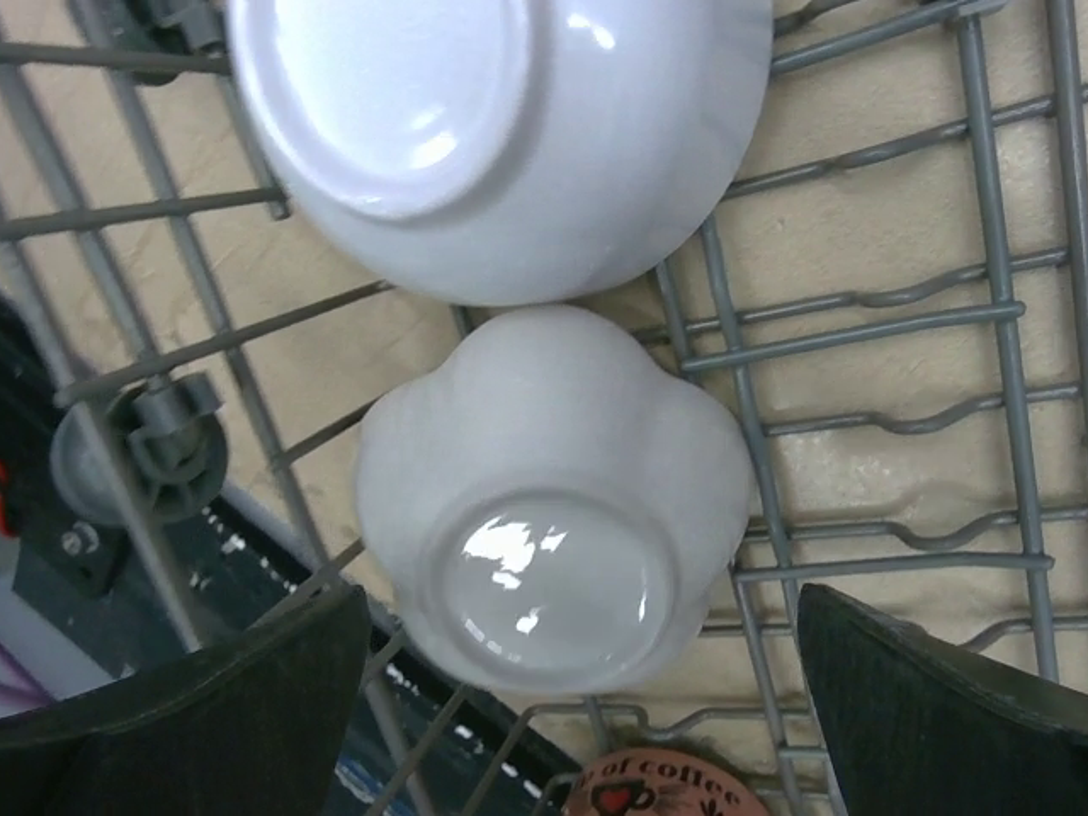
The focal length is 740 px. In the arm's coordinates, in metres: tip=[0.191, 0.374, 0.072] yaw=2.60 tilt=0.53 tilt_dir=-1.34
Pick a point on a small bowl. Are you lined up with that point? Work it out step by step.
Small bowl: at (553, 512)
Going straight down, the gripper lands at: (586, 585)
Offset right in the picture ≈ -0.009 m
Offset up in the picture ≈ 0.013 m
Picture right, in the arm's axes = (cos(yaw), sin(yaw)) = (cos(2.60), sin(2.60)) = (-0.857, 0.516)
Picture up, in the arm's axes = (-sin(yaw), cos(yaw)) = (-0.516, -0.857)
Move = offset right · picture right + offset up · picture up = -0.009 · (-0.857, 0.516) + 0.013 · (-0.516, -0.857) = (0.001, -0.016) m
New position = tip + move = (0.191, 0.374) + (0.001, -0.016) = (0.192, 0.358) m
Distance to move = √(0.001² + (-0.016)²) = 0.016 m
Lined up (within 0.02 m)? 0.016 < 0.02, so yes
